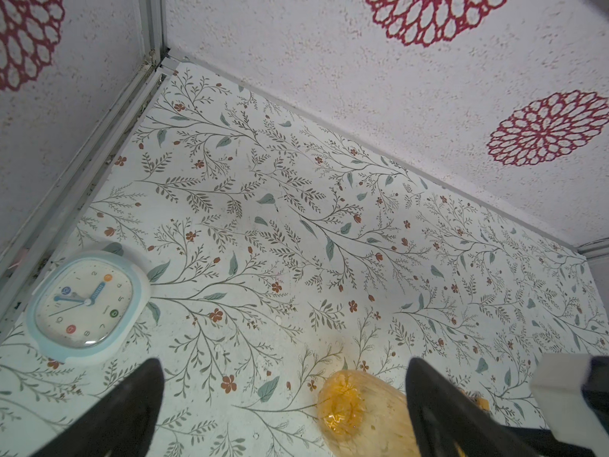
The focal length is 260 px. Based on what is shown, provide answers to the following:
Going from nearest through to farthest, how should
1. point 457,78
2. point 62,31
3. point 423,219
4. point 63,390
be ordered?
point 63,390 → point 62,31 → point 457,78 → point 423,219

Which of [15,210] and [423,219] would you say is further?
[423,219]

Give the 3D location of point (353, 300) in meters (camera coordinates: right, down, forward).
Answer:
(0.074, 0.105, 0.404)

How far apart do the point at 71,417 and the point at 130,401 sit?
0.264m

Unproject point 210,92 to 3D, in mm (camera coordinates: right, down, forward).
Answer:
(-169, -228, 444)

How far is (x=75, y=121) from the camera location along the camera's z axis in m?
0.337

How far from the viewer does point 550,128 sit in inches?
19.76

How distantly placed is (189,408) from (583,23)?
0.681m

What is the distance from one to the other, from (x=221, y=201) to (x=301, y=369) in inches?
9.70

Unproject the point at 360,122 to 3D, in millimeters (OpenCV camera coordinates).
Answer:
(118, -213, 554)

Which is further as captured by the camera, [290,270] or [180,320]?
[290,270]

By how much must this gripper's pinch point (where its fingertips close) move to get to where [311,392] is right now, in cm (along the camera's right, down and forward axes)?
(1.4, 14.8, 23.6)

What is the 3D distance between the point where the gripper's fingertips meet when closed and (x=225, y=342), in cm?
24.8

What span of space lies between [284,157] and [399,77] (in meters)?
0.247

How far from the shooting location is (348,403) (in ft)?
1.059

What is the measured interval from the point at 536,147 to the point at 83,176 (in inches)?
31.27

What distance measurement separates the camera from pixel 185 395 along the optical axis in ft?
0.906

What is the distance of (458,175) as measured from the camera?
0.632 meters

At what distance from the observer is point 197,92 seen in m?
0.432

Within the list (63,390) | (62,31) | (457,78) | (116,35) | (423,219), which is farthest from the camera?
(423,219)

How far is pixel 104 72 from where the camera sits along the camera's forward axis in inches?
14.42

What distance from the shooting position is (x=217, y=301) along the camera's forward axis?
0.323 metres

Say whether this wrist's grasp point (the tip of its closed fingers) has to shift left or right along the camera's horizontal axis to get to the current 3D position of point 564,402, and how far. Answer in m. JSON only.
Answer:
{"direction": "right", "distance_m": 0.119}

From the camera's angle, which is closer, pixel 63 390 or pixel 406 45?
pixel 63 390

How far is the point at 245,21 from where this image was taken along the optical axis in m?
0.426

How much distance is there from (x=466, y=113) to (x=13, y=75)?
66.2 centimetres

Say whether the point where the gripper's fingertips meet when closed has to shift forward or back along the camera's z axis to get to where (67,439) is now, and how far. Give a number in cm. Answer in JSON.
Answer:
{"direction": "back", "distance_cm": 3.8}
